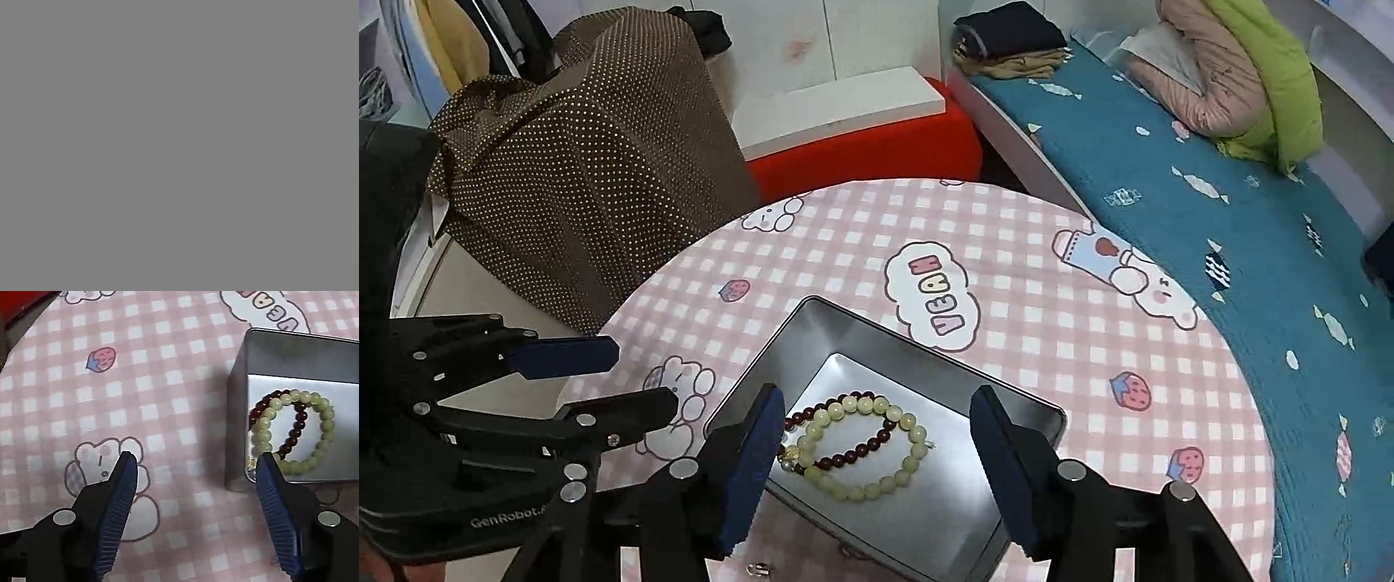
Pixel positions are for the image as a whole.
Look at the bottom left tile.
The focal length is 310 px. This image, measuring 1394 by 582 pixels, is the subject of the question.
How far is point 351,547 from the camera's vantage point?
0.218 feet

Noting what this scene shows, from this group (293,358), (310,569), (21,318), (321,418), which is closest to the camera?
(310,569)

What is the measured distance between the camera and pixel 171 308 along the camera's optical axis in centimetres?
25.0

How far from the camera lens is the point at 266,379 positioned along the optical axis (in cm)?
23.4

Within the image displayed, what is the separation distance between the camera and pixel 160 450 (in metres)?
0.22

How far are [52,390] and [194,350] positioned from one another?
120mm

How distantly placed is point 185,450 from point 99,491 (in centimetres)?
12.9

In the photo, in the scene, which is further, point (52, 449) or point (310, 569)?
point (52, 449)

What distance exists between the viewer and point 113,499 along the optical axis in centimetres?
9.5

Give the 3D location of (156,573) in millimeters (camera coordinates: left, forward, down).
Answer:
(17, 201, 97)

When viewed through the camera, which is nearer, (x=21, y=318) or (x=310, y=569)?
(x=310, y=569)

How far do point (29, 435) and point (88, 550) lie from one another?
0.17m

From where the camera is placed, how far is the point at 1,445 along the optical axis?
0.719 feet

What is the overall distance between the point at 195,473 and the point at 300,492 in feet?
0.42

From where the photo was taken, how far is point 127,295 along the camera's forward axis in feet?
0.83

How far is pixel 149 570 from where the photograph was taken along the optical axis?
0.20 meters

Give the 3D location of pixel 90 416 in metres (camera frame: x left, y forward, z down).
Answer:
(0.068, 0.227, -0.014)
